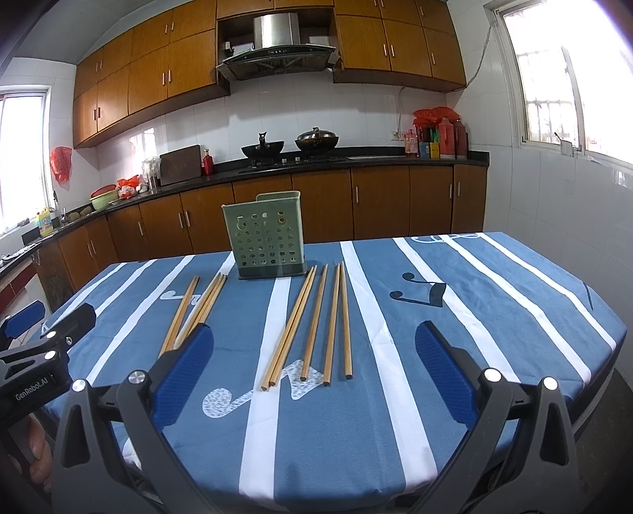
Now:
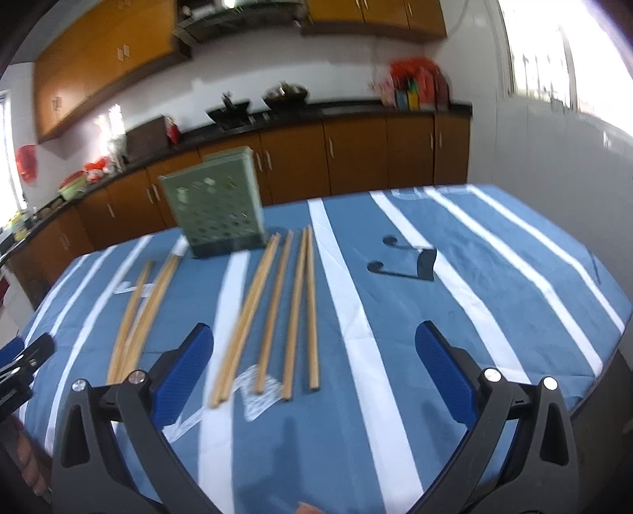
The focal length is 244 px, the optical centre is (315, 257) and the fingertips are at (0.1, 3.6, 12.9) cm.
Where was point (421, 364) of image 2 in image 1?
[423, 366]
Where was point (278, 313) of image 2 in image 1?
[318, 324]
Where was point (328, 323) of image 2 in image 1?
[359, 333]
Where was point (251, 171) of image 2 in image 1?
[299, 211]
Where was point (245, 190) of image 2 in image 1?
[294, 226]
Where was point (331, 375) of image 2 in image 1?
[361, 370]
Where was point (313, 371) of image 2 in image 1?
[347, 365]
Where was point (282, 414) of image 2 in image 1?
[321, 395]
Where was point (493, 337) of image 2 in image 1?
[489, 348]
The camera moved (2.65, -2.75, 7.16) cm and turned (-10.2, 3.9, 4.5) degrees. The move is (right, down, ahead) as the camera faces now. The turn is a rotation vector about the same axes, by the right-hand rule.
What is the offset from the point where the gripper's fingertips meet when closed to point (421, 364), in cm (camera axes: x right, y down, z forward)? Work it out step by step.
Same point in image 1: (423, 366)
Lens distortion: large, but it has little effect on this depth
Corrected for the turn = (423, 366) rotated by (10.2, -3.9, -4.5) degrees = (404, 308)
Disparity in y = 308 − 364 = -56 px
Pixels from centre = 308 − 257 = 51 px
Depth = (focal length × move down − pixels from centre × move ahead) / disparity = (244 × (-2.75) − 51 × 7.16) / (-56) = (-671 − 365.16) / (-56) = -1036.16 / (-56) = 18.5 cm
Right of the camera ≈ 9.3 cm
Down from the camera ≈ 9.3 cm
From the fingertips = (right, down, depth) − fingertips = (9.3, 9.3, 18.5) − (0.1, 3.6, 12.9) = (9.2, 5.7, 5.6) cm
Would the fingertips close on that exact spot? no
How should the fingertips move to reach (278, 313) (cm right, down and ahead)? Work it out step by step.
Same point in image 1: (318, 324)
Lens distortion: small
Corrected for the turn = (318, 324) rotated by (10.2, -3.9, -4.5) degrees = (305, 279)
Disparity in y = 279 − 313 = -34 px
Pixels from centre = 279 − 257 = 22 px
Depth = (focal length × move down − pixels from centre × move ahead) / disparity = (244 × (-2.75) − 22 × 7.16) / (-34) = (-671 − 157.52) / (-34) = -828.52 / (-34) = 24.4 cm
Right of the camera = (x − centre x) × depth / focal length = (278 − 315) × 24.4 / 244 = -3.7 cm
Down from the camera = (y − centre y) × depth / focal length = (313 − 257) × 24.4 / 244 = 5.6 cm
From the fingertips = (right, down, depth) − fingertips = (-3.7, 5.6, 24.4) − (0.1, 3.6, 12.9) = (-3.8, 2.0, 11.5) cm
Would the fingertips close on that exact spot? no
